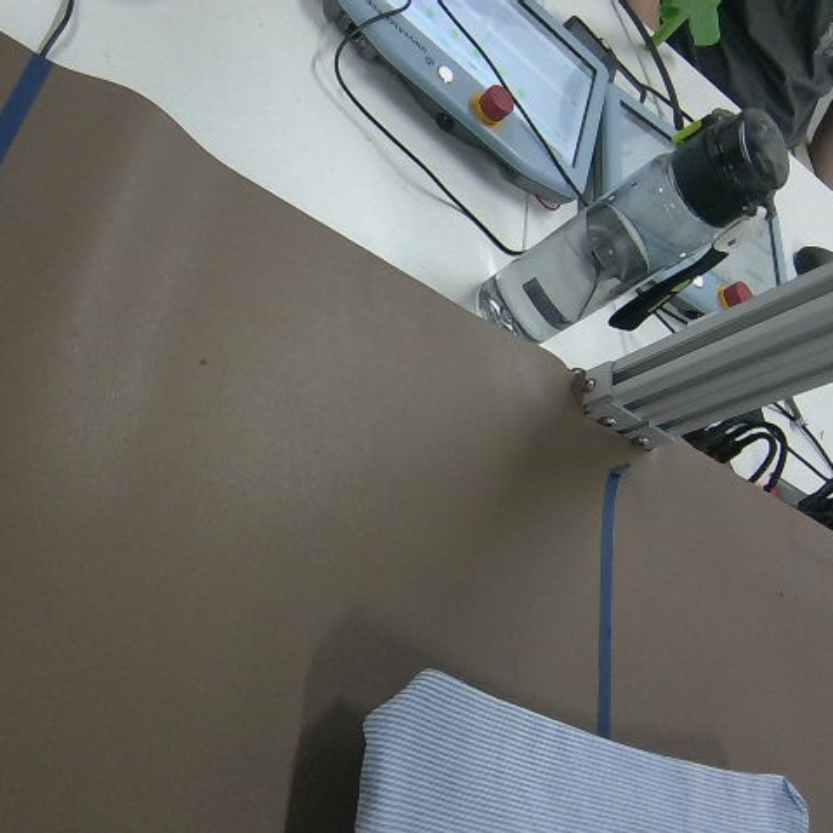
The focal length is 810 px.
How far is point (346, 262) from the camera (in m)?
0.45
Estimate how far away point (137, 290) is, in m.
0.37
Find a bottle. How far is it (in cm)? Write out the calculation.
Location: (665, 216)
Edge pixels: (609, 192), (665, 271)
Size in the image = sqrt((665 - 609)^2 + (271 - 192)^2) = 97 px
Actual size: about 6.8 cm
Depth = focal length * actual size / size in the image = 810 * 6.8 / 97 = 56.8 cm
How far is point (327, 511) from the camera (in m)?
0.39
